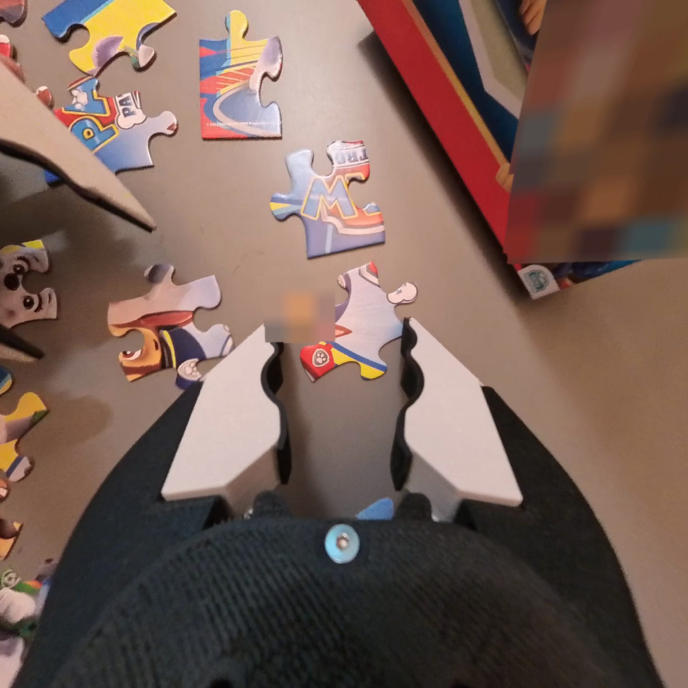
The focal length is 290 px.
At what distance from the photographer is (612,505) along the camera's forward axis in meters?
0.15

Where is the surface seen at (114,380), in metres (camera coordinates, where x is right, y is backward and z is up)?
(-0.122, -0.154, -0.020)

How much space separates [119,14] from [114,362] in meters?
0.19

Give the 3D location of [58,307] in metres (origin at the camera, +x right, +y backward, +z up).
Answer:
(-0.154, -0.156, 0.020)

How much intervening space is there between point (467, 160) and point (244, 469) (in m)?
0.16

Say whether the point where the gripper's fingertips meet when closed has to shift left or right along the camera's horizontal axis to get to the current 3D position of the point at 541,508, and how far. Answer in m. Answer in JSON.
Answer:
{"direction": "right", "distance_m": 0.040}

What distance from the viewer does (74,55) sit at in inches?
6.31

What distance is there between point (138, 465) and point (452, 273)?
0.505 ft

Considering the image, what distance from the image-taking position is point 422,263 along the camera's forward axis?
15.7cm

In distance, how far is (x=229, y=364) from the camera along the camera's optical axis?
0.10 metres

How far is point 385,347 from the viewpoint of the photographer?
15.5 centimetres

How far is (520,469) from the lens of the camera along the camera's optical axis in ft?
0.22

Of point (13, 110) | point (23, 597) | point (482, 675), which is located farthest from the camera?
point (23, 597)

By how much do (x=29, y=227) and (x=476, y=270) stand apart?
0.24m

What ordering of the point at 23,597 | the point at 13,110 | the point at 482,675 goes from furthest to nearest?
the point at 23,597 → the point at 13,110 → the point at 482,675

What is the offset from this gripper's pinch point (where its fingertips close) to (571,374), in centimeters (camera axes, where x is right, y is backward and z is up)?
(12.1, -0.1, -3.1)

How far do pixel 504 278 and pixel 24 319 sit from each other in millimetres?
258

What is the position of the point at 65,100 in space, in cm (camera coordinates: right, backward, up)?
(-15.5, -16.1, 13.5)

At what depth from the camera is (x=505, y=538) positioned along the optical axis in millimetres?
54

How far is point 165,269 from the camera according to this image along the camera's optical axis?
0.513 ft

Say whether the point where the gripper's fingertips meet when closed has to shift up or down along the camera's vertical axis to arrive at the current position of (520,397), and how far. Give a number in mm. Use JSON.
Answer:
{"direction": "down", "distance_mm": 43}

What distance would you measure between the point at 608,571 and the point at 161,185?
8.73 inches

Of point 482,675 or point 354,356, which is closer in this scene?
point 482,675

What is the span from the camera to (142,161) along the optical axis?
15.9 cm

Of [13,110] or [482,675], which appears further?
[13,110]

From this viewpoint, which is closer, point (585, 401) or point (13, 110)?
point (13, 110)

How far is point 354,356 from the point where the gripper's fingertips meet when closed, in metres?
0.02
